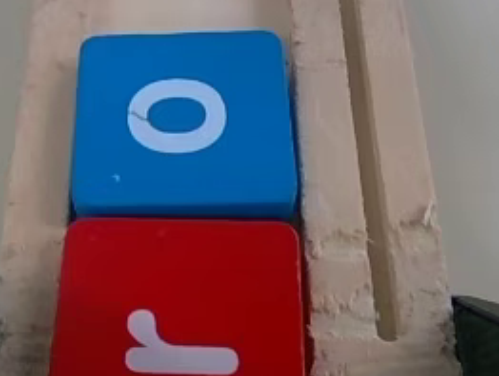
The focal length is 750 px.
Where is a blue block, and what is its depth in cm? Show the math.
Location: (181, 117)
Endpoints: (77, 124), (290, 124)
Apparent span = 290 − 77 = 213 px
Physical span ≈ 3.0 cm
Depth = focal length × physical span / apparent span = 750 × 3.0 / 213 = 10.6 cm
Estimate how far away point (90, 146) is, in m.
0.105
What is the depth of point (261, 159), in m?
0.102
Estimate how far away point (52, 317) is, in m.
0.098
